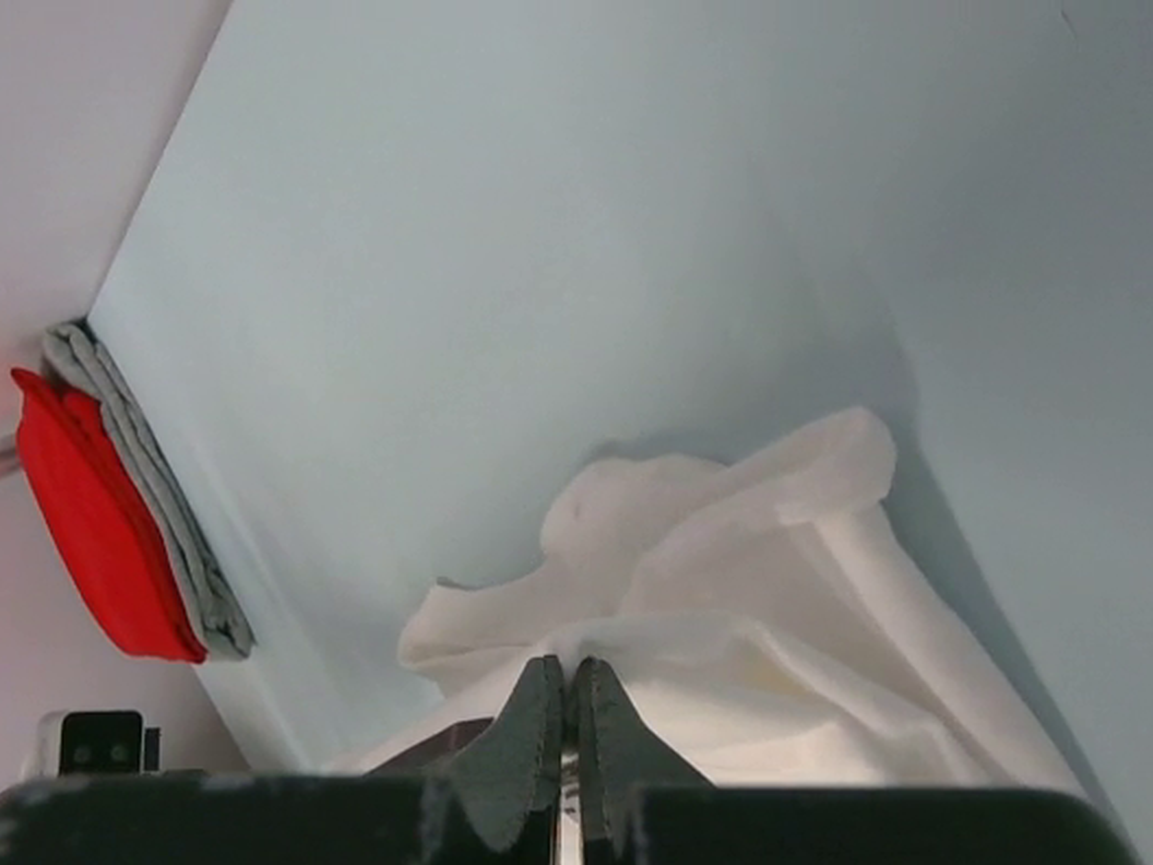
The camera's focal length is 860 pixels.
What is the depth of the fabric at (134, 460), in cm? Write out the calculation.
Actual size ≈ 23.7 cm
Opposite edges: (61, 326), (242, 658)
Apparent size = √((242 - 61)² + (658 - 326)²) = 378 px
Distance from the camera = focal length · actual size / apparent size = 860 · 23.7 / 378 = 53.9 cm
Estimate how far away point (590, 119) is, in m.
0.221
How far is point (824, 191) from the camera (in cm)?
18.6
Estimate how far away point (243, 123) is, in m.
0.333
